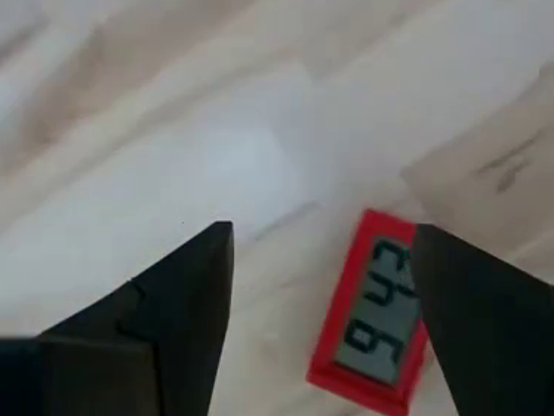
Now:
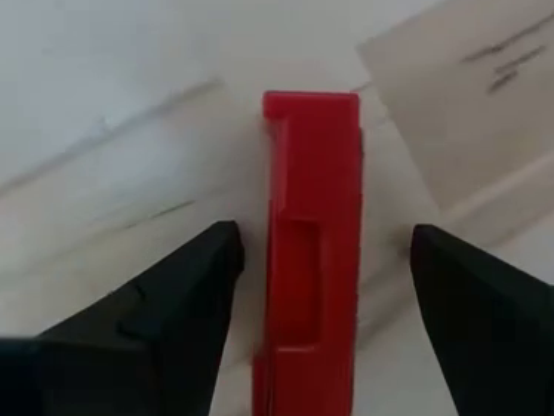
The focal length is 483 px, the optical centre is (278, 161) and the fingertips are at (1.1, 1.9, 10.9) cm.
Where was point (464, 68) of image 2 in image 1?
[476, 178]
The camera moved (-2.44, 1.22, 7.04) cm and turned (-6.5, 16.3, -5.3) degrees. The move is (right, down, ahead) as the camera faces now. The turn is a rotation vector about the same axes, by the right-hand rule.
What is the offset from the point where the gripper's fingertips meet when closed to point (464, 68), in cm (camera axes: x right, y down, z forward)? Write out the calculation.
Same point in image 1: (476, 178)
Lens distortion: small
With the camera's turn undone = (476, 178) rotated by (6.5, -16.3, 5.3) degrees = (329, 134)
Disparity in x = 329 - 464 = -135 px
Pixels from centre = 329 - 278 = 51 px
Depth = (focal length * move right - pixels from centre * move ahead) / disparity = (483 * (-2.44) - 51 * 7.04) / (-135) = (-1178.52 - 359.04) / (-135) = -1537.56 / (-135) = 11.4 cm
Right of the camera = (x - centre x) * depth / focal length = (464 - 278) * 11.4 / 483 = 4.4 cm
Down from the camera = (y - centre y) * depth / focal length = (68 - 161) * 11.4 / 483 = -2.2 cm
From the fingertips = (right, down, depth) - fingertips = (4.4, -2.2, 11.4) - (1.1, 1.9, 10.9) = (3.3, -4.1, 0.5) cm
Between the fingers? no
